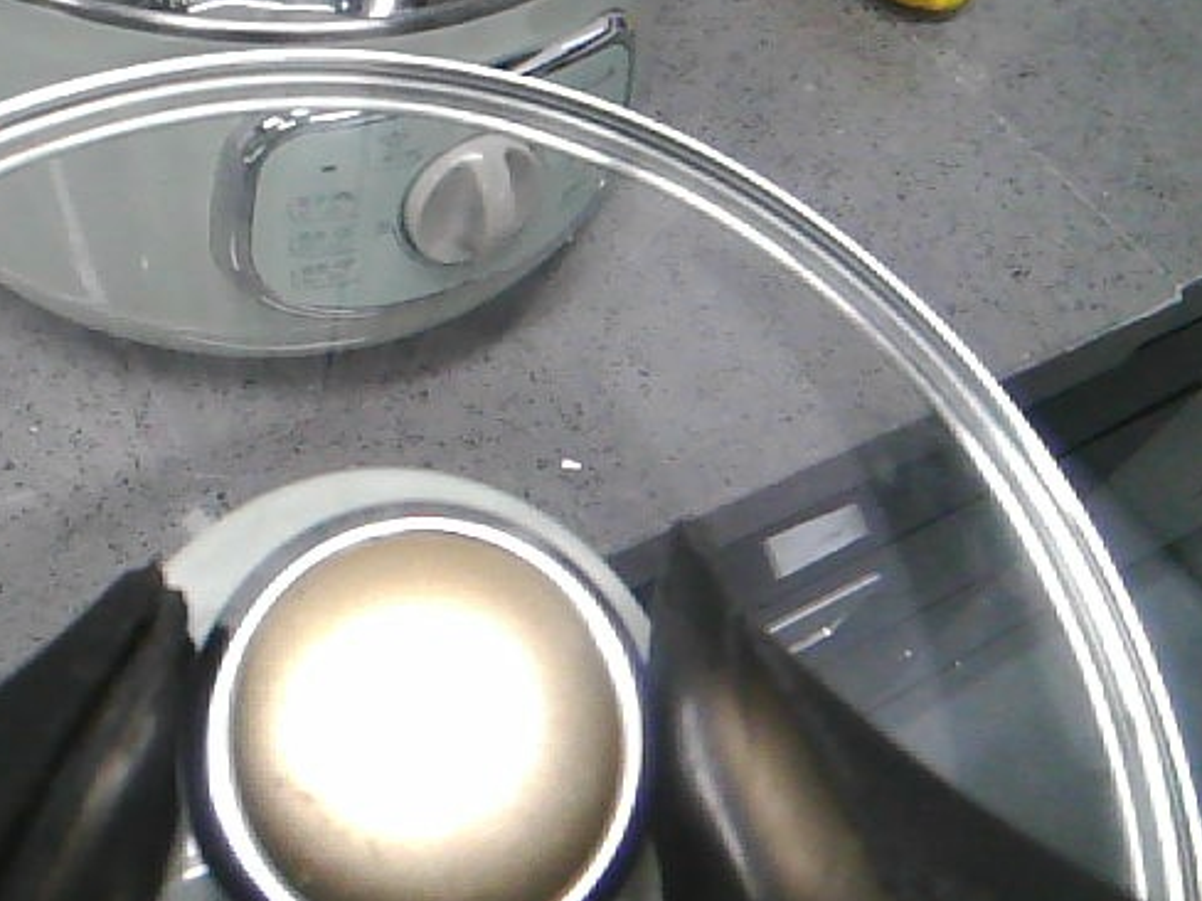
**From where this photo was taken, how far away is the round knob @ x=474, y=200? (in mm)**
I'd say 302 millimeters.

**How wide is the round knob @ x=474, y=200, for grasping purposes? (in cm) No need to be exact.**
My estimate is 4 centimeters.

